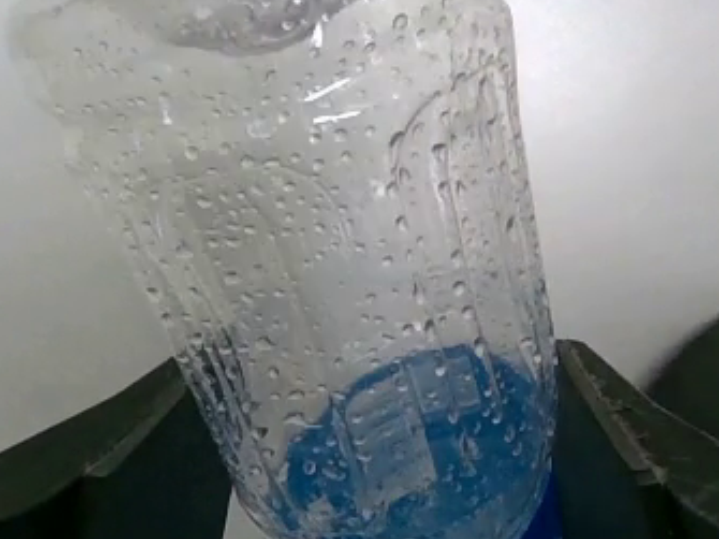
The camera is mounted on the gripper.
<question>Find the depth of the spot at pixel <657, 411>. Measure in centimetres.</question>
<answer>10 centimetres</answer>
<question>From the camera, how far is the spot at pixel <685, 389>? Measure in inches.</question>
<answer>13 inches</answer>
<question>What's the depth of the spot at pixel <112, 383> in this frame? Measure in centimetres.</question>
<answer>33 centimetres</answer>
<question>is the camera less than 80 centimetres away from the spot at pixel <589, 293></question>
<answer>yes</answer>
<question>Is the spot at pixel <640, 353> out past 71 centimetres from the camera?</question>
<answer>no</answer>
